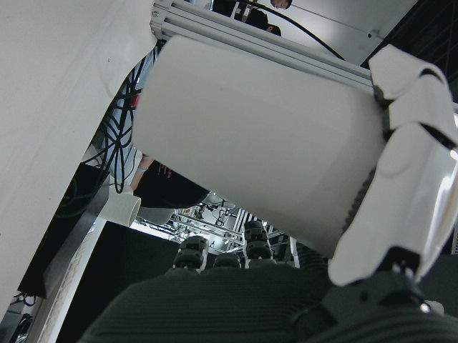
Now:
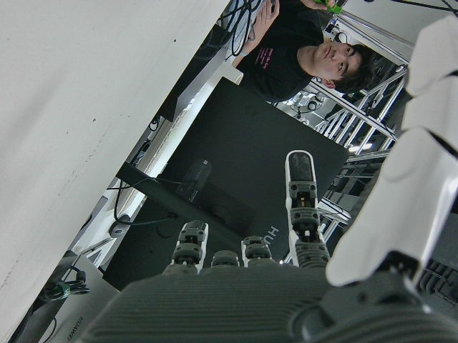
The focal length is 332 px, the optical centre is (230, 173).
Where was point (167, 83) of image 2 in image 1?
[10, 276]
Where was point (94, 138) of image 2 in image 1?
out of view
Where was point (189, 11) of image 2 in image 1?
[13, 194]
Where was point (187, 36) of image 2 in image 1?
[22, 217]
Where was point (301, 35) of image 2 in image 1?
hidden
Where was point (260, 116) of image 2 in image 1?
[159, 257]
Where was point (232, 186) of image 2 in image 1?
out of view
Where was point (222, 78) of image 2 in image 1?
[106, 223]
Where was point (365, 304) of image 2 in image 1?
on the gripper
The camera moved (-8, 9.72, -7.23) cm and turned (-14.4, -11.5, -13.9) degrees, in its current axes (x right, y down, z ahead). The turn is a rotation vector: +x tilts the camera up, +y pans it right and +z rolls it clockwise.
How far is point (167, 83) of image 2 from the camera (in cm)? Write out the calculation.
Same point in image 1: (10, 276)
Lens distortion: small
With the camera's turn undone = (10, 276) rotated by (14.4, 11.5, 13.9) degrees = (93, 143)
Parallax in x = 93 − 167 = -74 px
Pixels from centre = 93 − 230 = -137 px
Depth = (focal length × move right − pixels from centre × move ahead) / parallax = (332 × (-8) − (-137) × (-7.23)) / (-74) = (-2656 − 990.51) / (-74) = -3646.51 / (-74) = 49.3 cm
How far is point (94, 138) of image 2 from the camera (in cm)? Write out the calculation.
Same point in image 1: out of view, so can't triangulate
Depth by eye ≈ 38.0 cm
